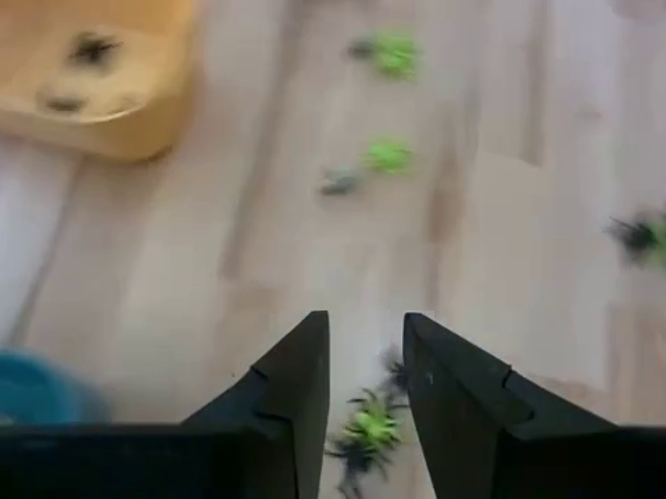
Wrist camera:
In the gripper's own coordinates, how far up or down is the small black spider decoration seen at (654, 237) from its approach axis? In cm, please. down: 2.7
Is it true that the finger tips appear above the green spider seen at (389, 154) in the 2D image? no
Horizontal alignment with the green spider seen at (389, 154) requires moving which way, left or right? right
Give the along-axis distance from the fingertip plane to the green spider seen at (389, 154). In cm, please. 18.1
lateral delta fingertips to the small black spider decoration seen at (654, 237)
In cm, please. right: 18.5
